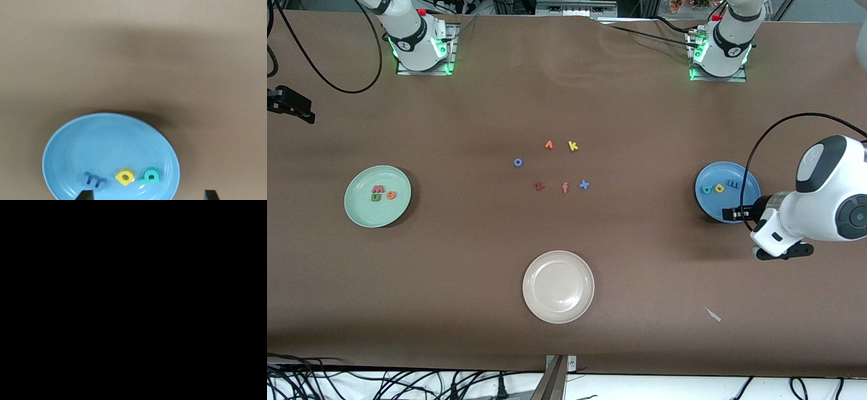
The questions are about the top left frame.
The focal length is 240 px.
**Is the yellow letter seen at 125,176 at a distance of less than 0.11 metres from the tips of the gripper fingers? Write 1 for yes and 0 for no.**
0

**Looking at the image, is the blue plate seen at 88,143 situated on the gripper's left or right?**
Left.

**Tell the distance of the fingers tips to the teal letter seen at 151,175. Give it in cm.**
Roughly 21.3 centimetres.

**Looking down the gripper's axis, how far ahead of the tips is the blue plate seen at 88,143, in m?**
Roughly 0.186 metres.

